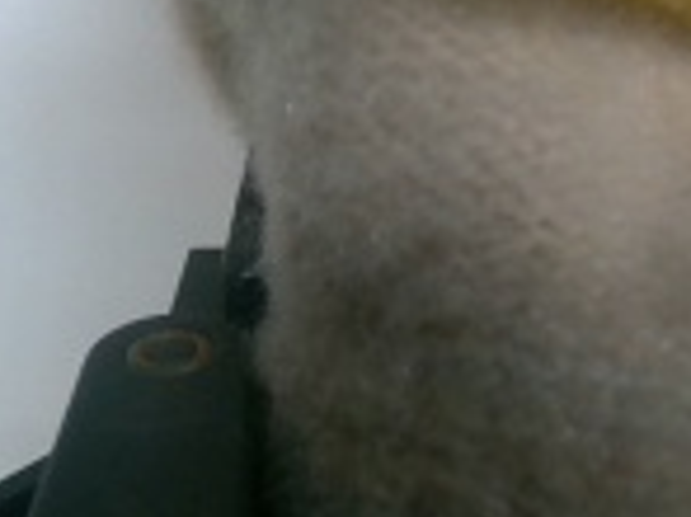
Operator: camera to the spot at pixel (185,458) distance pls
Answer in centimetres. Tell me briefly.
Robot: It's 6.9 cm away.
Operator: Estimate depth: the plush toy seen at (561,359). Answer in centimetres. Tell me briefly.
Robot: 6.5 cm from the camera.
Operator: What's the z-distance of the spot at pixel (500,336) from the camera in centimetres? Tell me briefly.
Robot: Depth: 6.6 cm.
